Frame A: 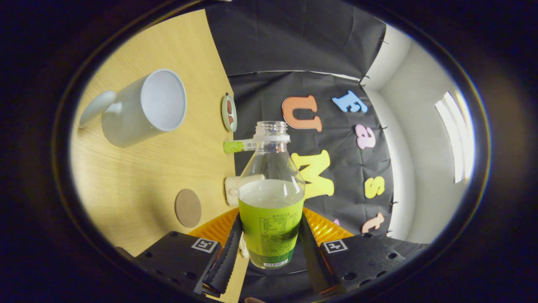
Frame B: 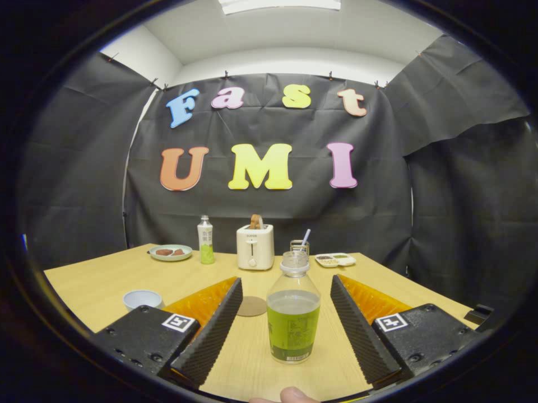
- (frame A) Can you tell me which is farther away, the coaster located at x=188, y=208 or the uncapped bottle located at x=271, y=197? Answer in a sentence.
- Given the coaster located at x=188, y=208 and the uncapped bottle located at x=271, y=197, the farther one from the lens is the coaster.
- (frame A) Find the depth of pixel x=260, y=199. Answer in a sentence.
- Relative to the camera, pixel x=260, y=199 sits at a depth of 0.096 meters.
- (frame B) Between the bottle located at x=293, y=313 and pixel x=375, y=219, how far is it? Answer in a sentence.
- A straight line from pixel x=375, y=219 to the bottle located at x=293, y=313 would be 0.909 meters long.
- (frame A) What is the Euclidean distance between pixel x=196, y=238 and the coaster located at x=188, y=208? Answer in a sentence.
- The 3D distance between pixel x=196, y=238 and the coaster located at x=188, y=208 comes to 0.294 meters.
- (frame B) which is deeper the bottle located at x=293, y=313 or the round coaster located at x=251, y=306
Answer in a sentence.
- Of the bottle located at x=293, y=313 and the round coaster located at x=251, y=306, the one farther from the camera is the round coaster.
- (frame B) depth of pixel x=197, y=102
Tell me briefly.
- From the lens, pixel x=197, y=102 is about 1.015 meters away.
